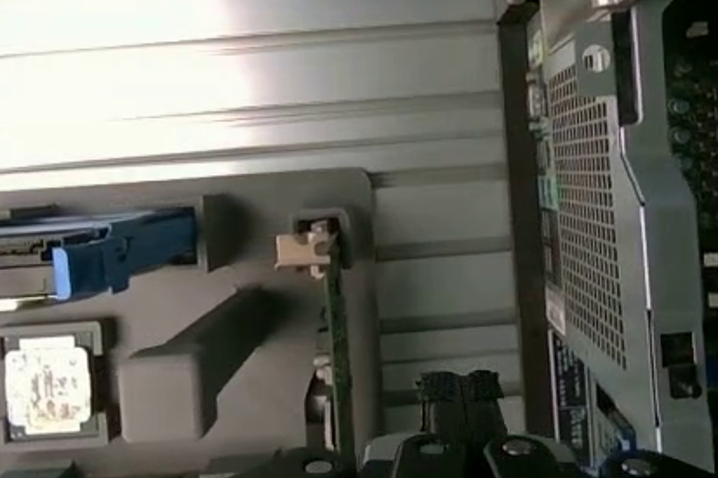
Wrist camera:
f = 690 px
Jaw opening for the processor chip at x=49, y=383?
4.5 centimetres

